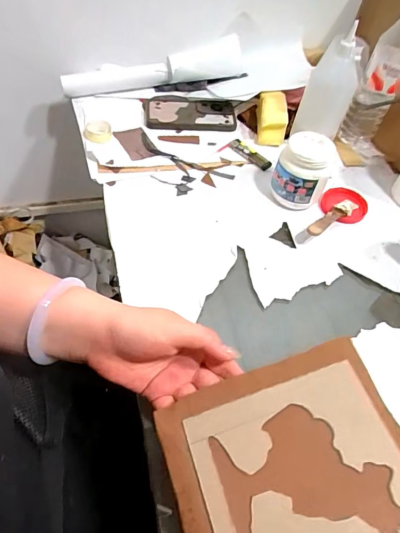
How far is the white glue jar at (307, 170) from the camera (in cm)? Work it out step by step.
Edges: (320, 134), (283, 207)
Physical size ≈ 12.1 cm
Apparent size = √((320 - 283)² + (207 - 134)²) = 82 px
Focal length ≈ 380 px
Distance from the camera = focal length × physical size / apparent size = 380 × 12.1 / 82 = 56.1 cm
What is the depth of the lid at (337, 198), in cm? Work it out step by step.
Edges: (318, 205), (367, 205)
Physical size ≈ 7.6 cm
Apparent size = 367 - 318 = 49 px
Distance from the camera = focal length × physical size / apparent size = 380 × 7.6 / 49 = 58.9 cm
